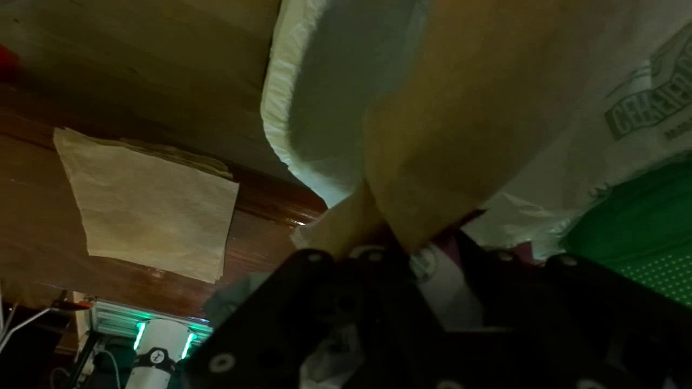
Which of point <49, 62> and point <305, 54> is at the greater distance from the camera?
Looks like point <49, 62>.
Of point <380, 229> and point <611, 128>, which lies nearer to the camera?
Point <380, 229>, I think.
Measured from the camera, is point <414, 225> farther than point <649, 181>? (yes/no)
No
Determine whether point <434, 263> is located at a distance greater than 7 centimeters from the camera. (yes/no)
Yes
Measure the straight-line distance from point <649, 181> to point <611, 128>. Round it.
I'd say 3 centimeters.
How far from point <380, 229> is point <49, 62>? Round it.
Straight line: 47 centimeters.
